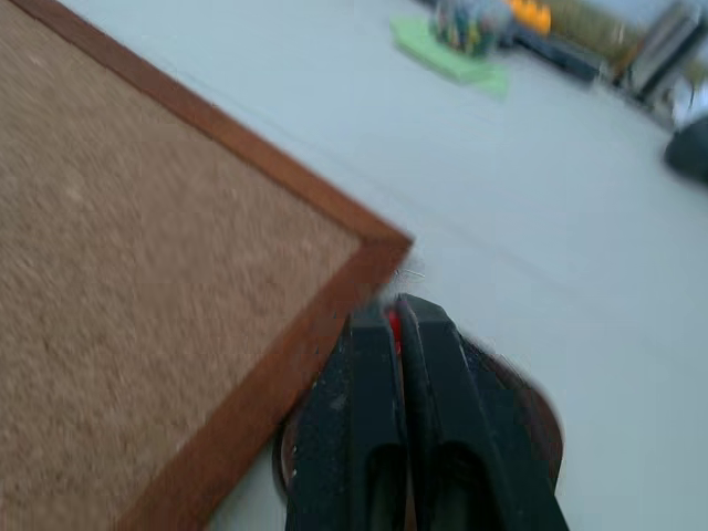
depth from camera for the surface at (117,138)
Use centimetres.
18.9 cm.
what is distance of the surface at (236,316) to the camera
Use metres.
0.151 m.
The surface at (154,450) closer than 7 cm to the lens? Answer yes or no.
No.
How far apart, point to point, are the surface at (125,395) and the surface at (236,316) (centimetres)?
4.1 cm.
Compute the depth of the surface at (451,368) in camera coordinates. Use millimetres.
67 mm.
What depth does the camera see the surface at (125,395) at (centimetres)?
12.5 cm.
